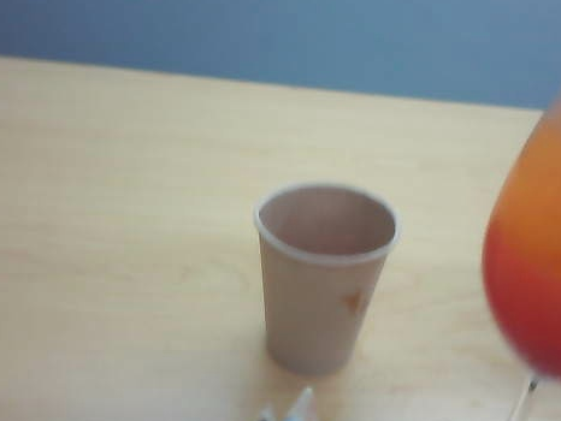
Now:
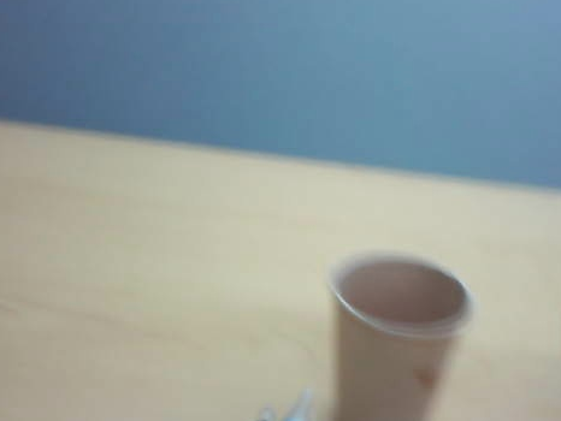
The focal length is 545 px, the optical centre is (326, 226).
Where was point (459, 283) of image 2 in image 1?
[383, 204]
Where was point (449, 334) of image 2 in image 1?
[374, 257]
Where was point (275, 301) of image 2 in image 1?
[205, 228]
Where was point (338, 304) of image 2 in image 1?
[263, 237]
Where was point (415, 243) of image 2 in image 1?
[348, 159]
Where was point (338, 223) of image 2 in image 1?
[269, 141]
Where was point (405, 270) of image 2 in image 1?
[331, 195]
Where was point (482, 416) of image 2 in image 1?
[409, 328]
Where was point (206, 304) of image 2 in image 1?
[132, 235]
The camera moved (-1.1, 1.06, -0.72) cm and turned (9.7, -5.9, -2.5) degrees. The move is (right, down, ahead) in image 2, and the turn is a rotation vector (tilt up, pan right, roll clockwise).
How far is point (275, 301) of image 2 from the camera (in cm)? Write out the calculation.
Same point in image 1: (205, 228)
Lens distortion: small
Corrected for the turn = (205, 228) rotated by (-9.7, 5.9, 2.5) degrees = (260, 316)
Parallax in x = 260 - 275 = -15 px
Pixels from centre = 260 - 326 = -66 px
Depth = (focal length * move right - pixels from centre * move ahead) / parallax = (545 * (-1.1) - (-66) * (-0.72)) / (-15) = (-599.5 - 47.52) / (-15) = -647.02 / (-15) = 43.1 cm
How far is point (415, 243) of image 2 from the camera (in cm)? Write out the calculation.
Same point in image 1: (348, 159)
Lens distortion: small
Corrected for the turn = (348, 159) rotated by (-9.7, 5.9, 2.5) degrees = (405, 254)
Parallax in y = 254 - 243 = 11 px
Pixels from centre = 254 - 226 = 28 px
Depth = (focal length * move down - pixels from centre * move ahead) / parallax = (545 * 1.06 - 28 * (-0.72)) / 11 = (577.7 - (-20.16)) / 11 = 597.86 / 11 = 54.4 cm
